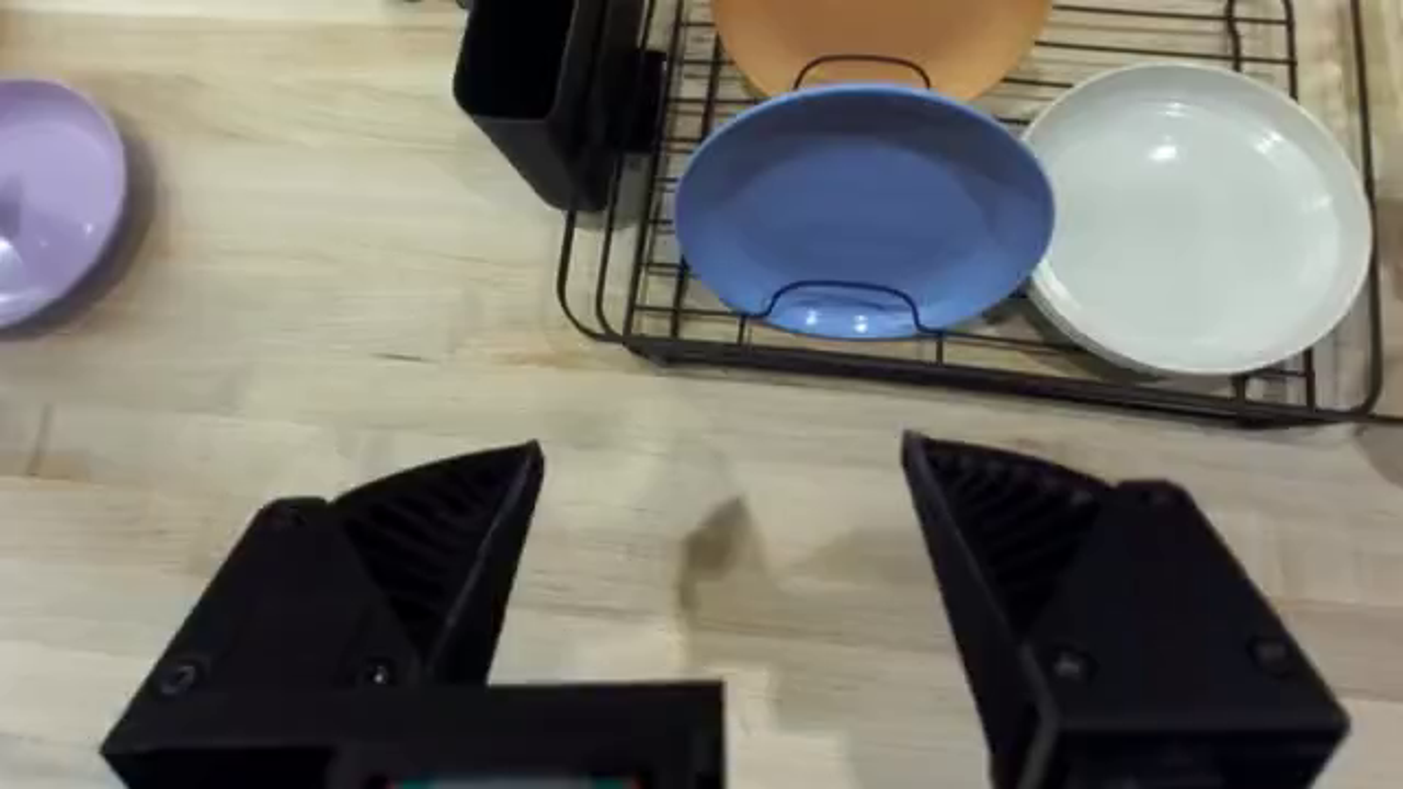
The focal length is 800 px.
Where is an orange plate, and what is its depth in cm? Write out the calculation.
Pixel: (880, 33)
Opposite edges: (724, 50), (1031, 50)
Span in pixels = 1031 − 724 = 307 px
Real span ≈ 16.6 cm
Depth = focal length × real span / span in pixels = 800 × 16.6 / 307 = 43.3 cm
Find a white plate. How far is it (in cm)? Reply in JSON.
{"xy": [1198, 209], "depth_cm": 43.7}
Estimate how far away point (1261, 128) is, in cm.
43.3
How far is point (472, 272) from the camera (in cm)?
49.0
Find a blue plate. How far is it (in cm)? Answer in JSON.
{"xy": [862, 209], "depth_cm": 39.1}
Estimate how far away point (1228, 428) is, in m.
0.436
